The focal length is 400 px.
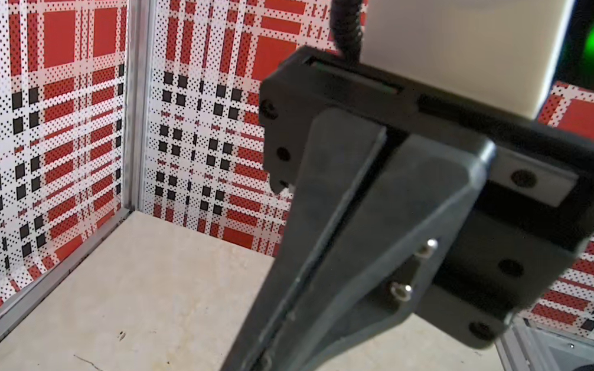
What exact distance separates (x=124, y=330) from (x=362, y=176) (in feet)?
1.751

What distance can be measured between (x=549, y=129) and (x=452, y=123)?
0.024 m

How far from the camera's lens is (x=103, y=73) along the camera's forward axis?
2.144ft

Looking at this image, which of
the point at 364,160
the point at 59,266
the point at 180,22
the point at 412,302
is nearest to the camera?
the point at 364,160

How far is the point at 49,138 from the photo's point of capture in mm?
555

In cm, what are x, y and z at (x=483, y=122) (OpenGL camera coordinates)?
(5.0, 1.6, -12.9)

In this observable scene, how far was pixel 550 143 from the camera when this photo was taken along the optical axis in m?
0.125

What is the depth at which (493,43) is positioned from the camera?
0.375 ft

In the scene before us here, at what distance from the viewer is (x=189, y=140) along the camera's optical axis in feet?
2.610

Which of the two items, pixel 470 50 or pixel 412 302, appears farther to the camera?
pixel 412 302

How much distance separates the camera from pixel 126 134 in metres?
0.775

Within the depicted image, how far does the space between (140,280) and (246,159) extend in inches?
11.98

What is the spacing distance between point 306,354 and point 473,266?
68mm

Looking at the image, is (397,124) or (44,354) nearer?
(397,124)

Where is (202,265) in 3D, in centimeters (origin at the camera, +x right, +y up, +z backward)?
(-17.6, -13.9, -70.9)

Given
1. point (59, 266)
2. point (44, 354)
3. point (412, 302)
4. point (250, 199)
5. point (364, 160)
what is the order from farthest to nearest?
point (250, 199), point (59, 266), point (44, 354), point (412, 302), point (364, 160)

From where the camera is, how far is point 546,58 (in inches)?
4.44

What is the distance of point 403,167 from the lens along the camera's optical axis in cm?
11.4

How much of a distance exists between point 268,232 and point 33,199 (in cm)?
46.4

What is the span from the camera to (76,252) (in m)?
0.657

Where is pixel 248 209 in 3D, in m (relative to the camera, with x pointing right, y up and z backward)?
(-0.105, -0.049, -0.836)

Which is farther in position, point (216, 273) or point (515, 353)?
point (515, 353)

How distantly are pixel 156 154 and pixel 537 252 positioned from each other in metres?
0.781
